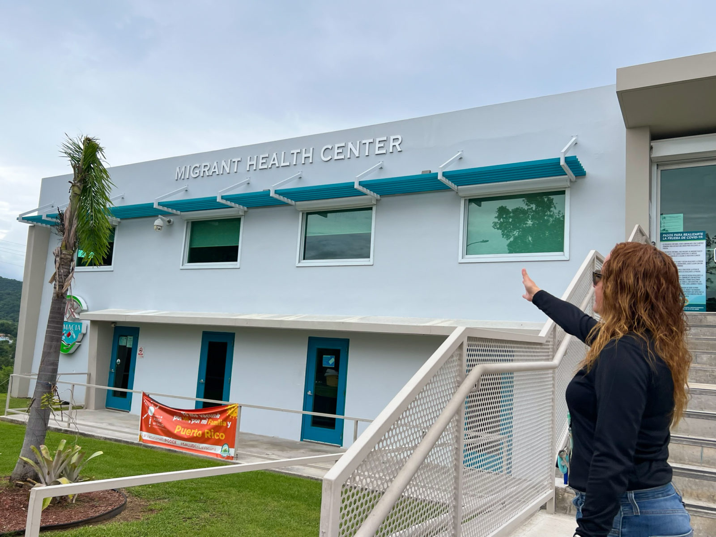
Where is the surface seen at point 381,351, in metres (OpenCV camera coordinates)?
(0.47, 1.67, 11.15)

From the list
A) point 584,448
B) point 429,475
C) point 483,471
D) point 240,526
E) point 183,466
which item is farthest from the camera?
point 183,466

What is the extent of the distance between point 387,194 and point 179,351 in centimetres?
666

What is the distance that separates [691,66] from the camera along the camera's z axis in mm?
6523

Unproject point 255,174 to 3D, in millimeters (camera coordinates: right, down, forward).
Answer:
(-2428, -2237, 13227)

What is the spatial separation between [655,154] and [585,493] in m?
7.66

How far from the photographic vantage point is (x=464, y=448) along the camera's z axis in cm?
271

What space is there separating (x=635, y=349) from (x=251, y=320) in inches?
417

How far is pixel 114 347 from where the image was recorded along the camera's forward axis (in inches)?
594

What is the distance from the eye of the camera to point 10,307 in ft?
132

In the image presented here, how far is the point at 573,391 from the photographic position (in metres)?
1.88

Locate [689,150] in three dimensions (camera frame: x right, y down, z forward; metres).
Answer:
(4.66, -1.66, 7.83)

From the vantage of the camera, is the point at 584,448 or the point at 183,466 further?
the point at 183,466

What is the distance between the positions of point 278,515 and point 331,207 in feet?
22.4

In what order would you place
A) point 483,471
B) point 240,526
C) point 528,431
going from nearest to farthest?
point 483,471, point 528,431, point 240,526

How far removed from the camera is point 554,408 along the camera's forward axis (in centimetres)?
397

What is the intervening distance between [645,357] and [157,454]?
32.0ft

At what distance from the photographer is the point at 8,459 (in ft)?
28.6

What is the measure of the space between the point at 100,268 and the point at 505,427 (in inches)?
590

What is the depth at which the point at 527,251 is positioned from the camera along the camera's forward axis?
9891mm

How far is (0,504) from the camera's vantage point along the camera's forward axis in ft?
20.7

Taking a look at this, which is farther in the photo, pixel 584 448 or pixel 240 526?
pixel 240 526

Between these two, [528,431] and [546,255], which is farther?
[546,255]
